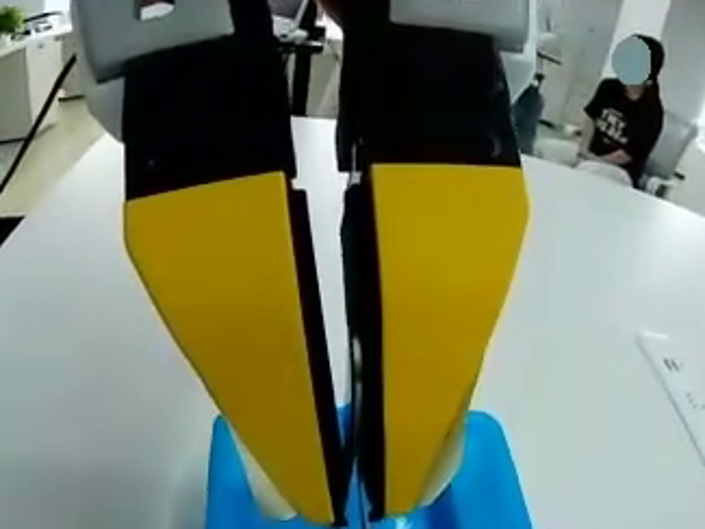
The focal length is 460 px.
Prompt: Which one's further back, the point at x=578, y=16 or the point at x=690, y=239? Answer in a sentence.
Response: The point at x=578, y=16 is further.

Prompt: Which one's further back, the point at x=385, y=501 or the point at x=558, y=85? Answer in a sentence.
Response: The point at x=558, y=85 is further.

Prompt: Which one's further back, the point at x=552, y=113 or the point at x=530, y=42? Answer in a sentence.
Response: The point at x=552, y=113 is further.

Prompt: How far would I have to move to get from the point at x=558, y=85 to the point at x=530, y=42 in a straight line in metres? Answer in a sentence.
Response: It comes to 4.43 meters.

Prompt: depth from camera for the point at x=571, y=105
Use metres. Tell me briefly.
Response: 3.81 meters from the camera.

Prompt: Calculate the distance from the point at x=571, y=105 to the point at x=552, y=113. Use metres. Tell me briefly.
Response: 0.22 meters or so.

